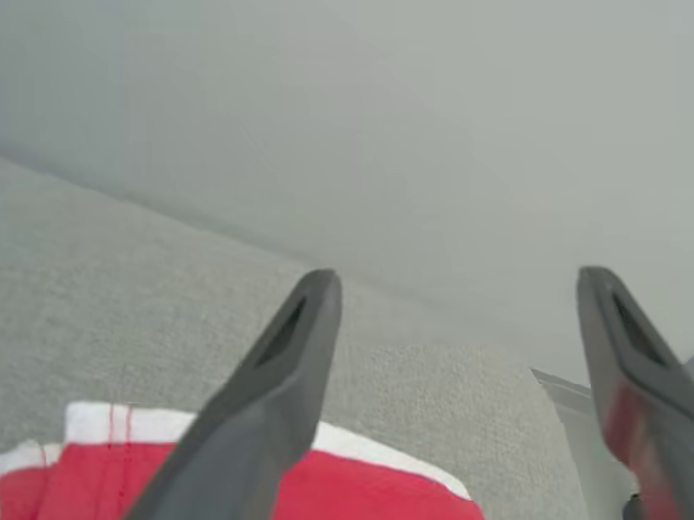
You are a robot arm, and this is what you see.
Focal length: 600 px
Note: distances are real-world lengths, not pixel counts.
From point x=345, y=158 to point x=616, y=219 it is 309 millimeters.
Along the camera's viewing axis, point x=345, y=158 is 616 millimeters out.
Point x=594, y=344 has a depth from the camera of 91 millimeters.
